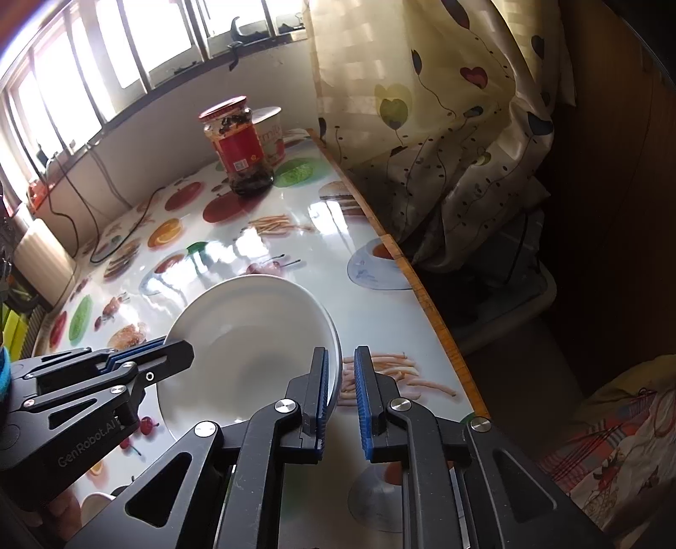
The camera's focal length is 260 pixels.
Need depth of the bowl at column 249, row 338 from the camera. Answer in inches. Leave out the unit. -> 6.1
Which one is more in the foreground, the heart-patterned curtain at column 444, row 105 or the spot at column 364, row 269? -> spot at column 364, row 269
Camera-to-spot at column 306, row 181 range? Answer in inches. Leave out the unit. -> 12.6
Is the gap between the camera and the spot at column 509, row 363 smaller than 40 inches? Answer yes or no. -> Yes
